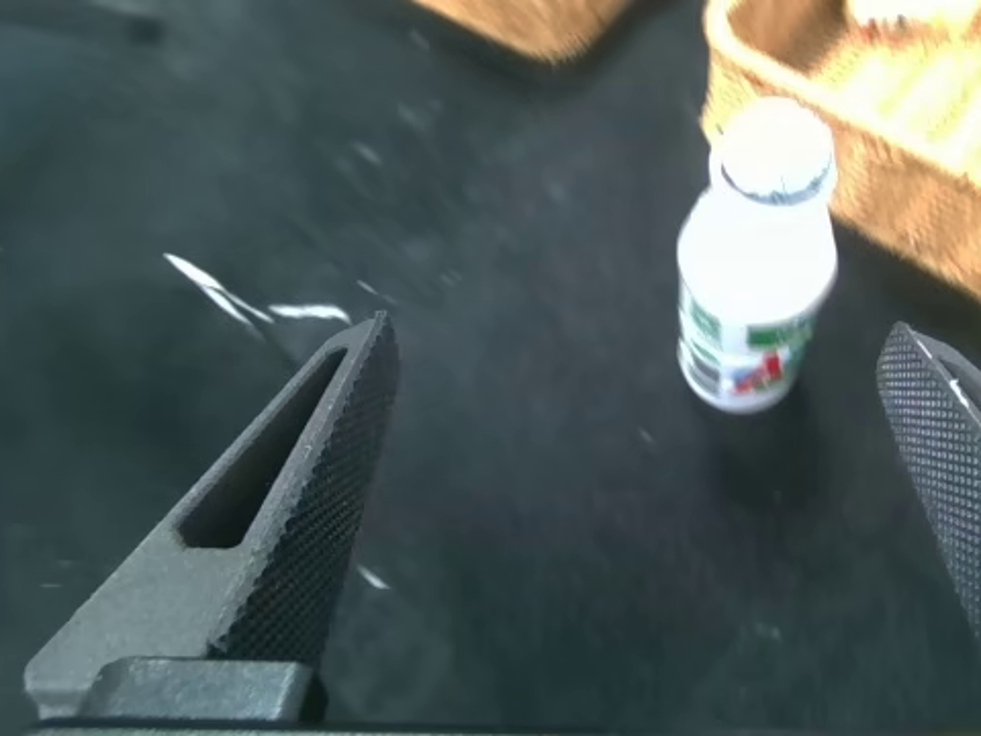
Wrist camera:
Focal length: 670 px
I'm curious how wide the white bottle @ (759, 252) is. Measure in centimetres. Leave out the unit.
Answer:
4.9
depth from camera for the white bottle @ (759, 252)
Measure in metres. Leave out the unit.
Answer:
0.197
